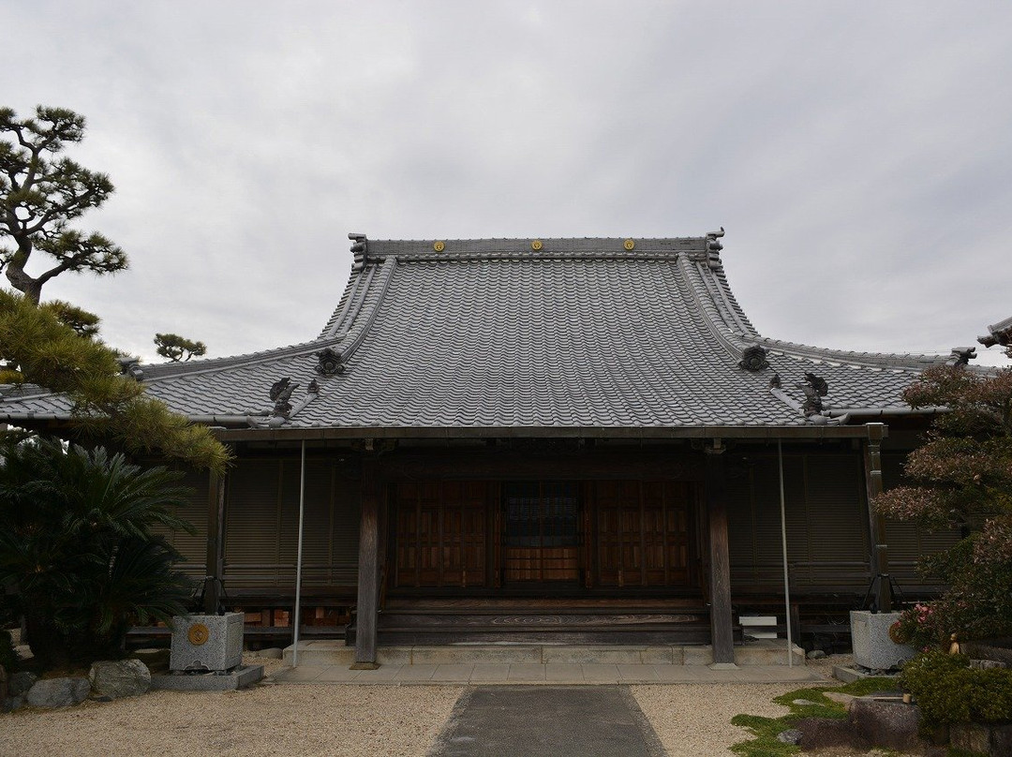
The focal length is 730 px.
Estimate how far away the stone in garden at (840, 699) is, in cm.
793.4
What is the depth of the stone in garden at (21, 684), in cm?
758.2
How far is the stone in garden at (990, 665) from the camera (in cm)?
614.8
